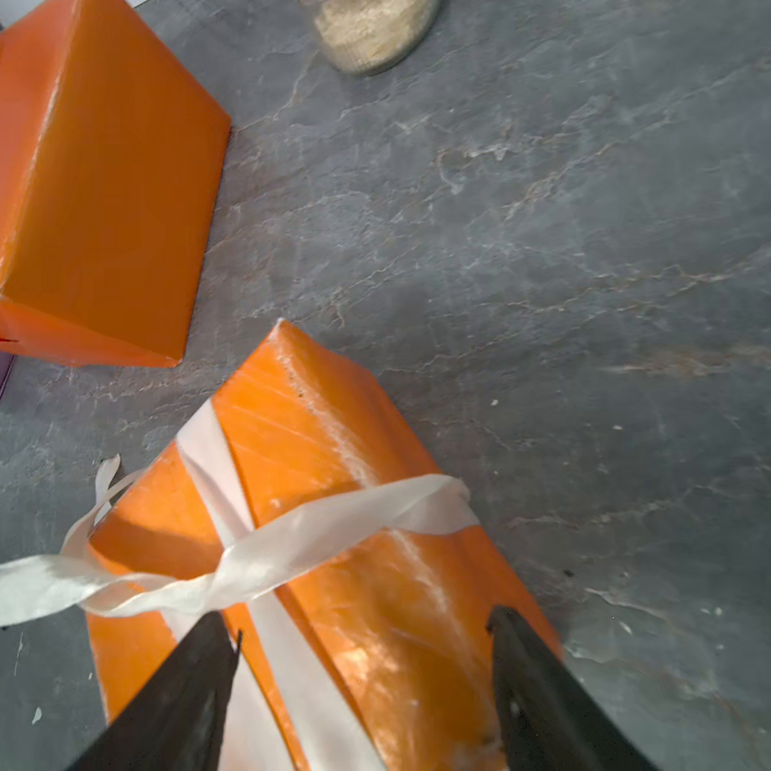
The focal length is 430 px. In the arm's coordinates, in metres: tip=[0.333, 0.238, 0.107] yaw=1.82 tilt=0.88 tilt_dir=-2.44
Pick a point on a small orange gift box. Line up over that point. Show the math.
Small orange gift box: at (51, 263)
Where the gripper would land: (390, 617)
Gap right in the image ≈ -0.175 m
Gap up in the image ≈ 0.136 m
Image right, in the arm's axes = (cos(yaw), sin(yaw)) = (cos(1.82), sin(1.82)) = (-0.247, 0.969)
Image up, in the arm's axes = (-sin(yaw), cos(yaw)) = (-0.969, -0.247)
Move = gap right * image right + gap up * image up = -0.175 * (-0.247, 0.969) + 0.136 * (-0.969, -0.247) = (-0.089, -0.203) m
New position = tip + move = (0.333, 0.238) + (-0.089, -0.203) = (0.244, 0.035) m
Distance to move = sqrt((-0.089)^2 + (-0.203)^2) = 0.222 m
Lined up to begin with (within 0.02 m)? 0.222 >= 0.02, so no
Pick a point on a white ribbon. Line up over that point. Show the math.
White ribbon: at (13, 592)
Where the gripper would land: (390, 617)
Gap right in the image ≈ -0.124 m
Gap up in the image ≈ 0.000 m
Image right, in the arm's axes = (cos(yaw), sin(yaw)) = (cos(1.82), sin(1.82)) = (-0.247, 0.969)
Image up, in the arm's axes = (-sin(yaw), cos(yaw)) = (-0.969, -0.247)
Move = gap right * image right + gap up * image up = -0.124 * (-0.247, 0.969) + 0.000 * (-0.969, -0.247) = (0.031, -0.120) m
New position = tip + move = (0.333, 0.238) + (0.031, -0.120) = (0.364, 0.118) m
Distance to move = sqrt(0.031^2 + (-0.120)^2) = 0.124 m
Lined up to begin with (within 0.02 m)? 0.124 >= 0.02, so no
